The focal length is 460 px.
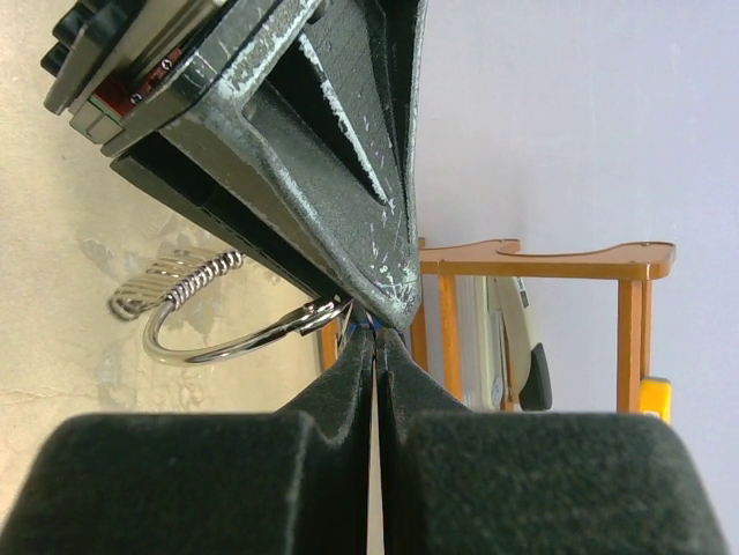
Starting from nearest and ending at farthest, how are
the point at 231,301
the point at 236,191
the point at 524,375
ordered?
the point at 236,191, the point at 231,301, the point at 524,375

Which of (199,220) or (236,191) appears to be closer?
(236,191)

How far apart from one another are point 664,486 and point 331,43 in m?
0.090

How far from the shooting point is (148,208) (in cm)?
32.4

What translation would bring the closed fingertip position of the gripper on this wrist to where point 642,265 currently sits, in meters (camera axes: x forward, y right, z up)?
(0.129, 0.166, 0.027)

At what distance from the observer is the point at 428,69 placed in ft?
1.690

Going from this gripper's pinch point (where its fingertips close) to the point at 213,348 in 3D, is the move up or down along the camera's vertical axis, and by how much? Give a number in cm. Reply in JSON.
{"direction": "down", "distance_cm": 3.4}

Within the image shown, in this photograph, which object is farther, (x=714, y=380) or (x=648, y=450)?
(x=714, y=380)

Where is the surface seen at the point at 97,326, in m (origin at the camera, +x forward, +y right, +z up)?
(0.300, -0.187, -0.029)

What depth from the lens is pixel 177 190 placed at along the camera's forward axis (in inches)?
4.31

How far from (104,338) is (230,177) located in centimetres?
27.6

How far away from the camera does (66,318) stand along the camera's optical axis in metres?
0.285

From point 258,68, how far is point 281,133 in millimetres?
18

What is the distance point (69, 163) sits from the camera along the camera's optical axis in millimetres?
283

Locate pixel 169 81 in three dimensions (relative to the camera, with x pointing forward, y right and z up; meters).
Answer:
(0.066, -0.030, 0.030)

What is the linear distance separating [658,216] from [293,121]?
448mm

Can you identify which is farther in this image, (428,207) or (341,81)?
(428,207)

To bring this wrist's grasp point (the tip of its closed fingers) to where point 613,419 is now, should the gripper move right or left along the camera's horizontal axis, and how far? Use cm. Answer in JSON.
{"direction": "right", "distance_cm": 1.9}

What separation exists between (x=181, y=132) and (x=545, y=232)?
0.476m

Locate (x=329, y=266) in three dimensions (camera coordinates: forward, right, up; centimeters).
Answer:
(10.6, -1.1, 0.4)

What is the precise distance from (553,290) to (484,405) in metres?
0.158

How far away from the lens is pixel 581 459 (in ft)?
0.105

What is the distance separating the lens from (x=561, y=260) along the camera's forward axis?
0.311 m

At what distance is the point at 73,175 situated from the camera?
28.5cm

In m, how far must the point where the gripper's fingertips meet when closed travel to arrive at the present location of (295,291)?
0.306

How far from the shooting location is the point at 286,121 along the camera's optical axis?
0.091 m

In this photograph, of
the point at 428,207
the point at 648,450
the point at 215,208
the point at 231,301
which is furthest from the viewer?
the point at 428,207
